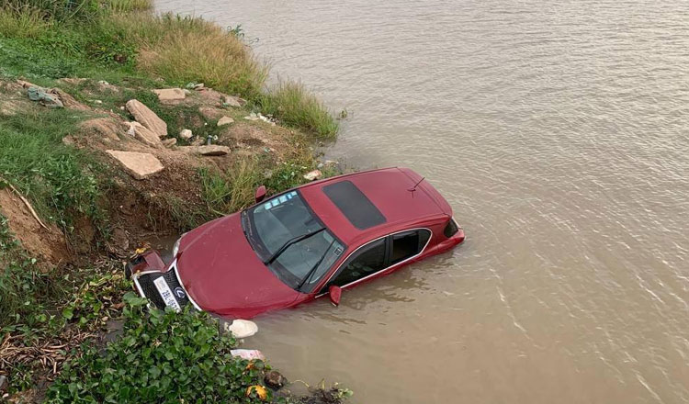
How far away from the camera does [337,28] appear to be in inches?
631

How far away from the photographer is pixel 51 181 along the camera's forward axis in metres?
6.63

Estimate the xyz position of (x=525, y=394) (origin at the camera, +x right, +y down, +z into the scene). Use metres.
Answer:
(1.92, 2.04, 5.74)

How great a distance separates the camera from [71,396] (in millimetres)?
4332

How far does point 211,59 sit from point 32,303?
25.8 feet

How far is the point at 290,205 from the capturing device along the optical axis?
662cm

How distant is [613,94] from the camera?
11.7 meters

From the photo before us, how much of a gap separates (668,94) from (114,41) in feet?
40.9

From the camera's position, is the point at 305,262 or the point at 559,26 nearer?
the point at 305,262

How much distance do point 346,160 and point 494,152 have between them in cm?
279

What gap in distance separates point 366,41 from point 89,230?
10.2 metres

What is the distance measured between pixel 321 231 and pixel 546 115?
277 inches

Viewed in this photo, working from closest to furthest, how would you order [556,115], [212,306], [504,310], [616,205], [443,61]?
[212,306], [504,310], [616,205], [556,115], [443,61]

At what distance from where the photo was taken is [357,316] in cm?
650

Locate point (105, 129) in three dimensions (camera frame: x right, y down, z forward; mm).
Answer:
(-3486, -1064, 7898)

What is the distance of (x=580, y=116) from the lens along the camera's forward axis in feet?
36.4

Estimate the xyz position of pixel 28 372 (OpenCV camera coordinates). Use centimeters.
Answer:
(-275, 148, 472)

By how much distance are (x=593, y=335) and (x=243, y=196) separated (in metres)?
5.01

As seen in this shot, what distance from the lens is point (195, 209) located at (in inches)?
305

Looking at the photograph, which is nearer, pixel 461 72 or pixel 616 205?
pixel 616 205

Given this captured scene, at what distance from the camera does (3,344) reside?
4.88m

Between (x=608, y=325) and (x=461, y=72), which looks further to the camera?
(x=461, y=72)

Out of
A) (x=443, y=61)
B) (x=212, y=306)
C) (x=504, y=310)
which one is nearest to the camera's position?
(x=212, y=306)
